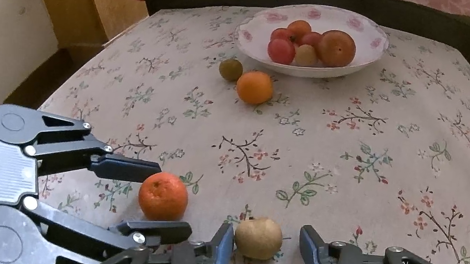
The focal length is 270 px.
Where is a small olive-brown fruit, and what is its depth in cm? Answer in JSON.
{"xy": [230, 68], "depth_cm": 26.5}
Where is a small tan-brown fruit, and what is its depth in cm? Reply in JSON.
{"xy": [258, 237], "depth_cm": 13.5}
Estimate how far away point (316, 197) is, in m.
0.189
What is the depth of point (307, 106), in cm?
24.6
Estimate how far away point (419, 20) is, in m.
0.305
